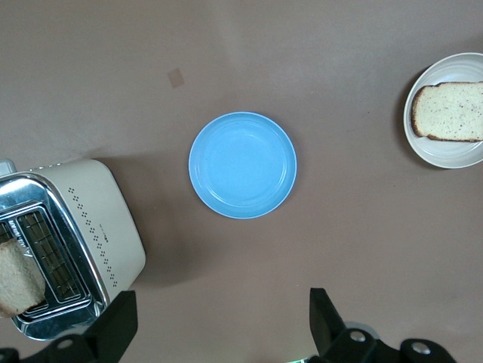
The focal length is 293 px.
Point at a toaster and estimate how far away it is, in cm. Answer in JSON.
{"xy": [91, 219], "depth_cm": 44.4}
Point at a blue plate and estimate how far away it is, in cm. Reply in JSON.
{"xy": [241, 166], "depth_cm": 55.2}
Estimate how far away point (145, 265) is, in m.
0.606
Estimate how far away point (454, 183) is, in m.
0.562
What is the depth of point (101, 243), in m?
0.448
